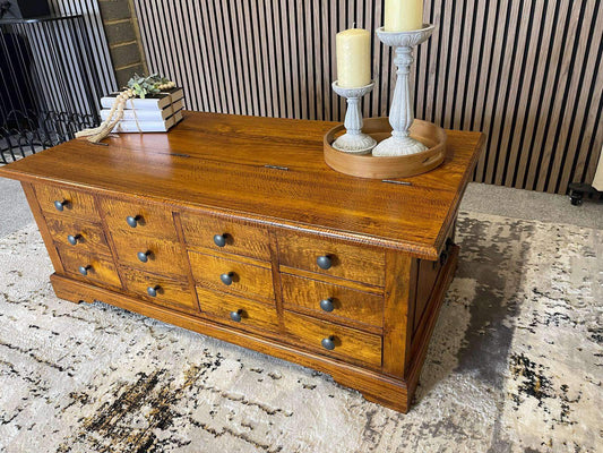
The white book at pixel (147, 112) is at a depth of 7 feet.
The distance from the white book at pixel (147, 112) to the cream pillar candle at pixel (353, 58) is 2 feet.
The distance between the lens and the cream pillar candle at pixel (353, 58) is 5 feet.
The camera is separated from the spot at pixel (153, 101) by 7 feet.
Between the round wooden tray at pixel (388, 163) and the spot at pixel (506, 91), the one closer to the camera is the round wooden tray at pixel (388, 163).
